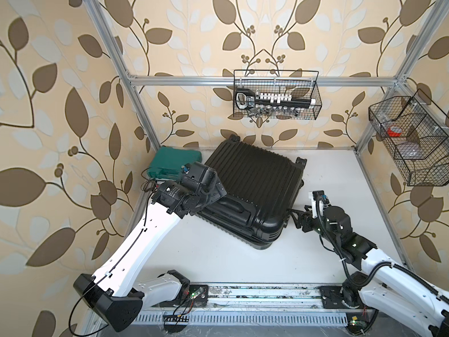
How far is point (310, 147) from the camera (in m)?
1.288
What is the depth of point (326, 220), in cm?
61.9
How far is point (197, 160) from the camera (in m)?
1.118
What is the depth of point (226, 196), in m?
0.661
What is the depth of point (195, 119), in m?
1.114
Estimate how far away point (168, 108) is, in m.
1.077
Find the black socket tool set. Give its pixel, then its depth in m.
(255, 104), 0.886 m
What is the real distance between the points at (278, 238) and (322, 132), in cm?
69.1
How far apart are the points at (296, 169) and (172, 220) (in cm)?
57.1
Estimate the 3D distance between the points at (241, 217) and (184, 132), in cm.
68.0
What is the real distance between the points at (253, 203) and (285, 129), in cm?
58.0
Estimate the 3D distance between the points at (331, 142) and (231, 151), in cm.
65.6
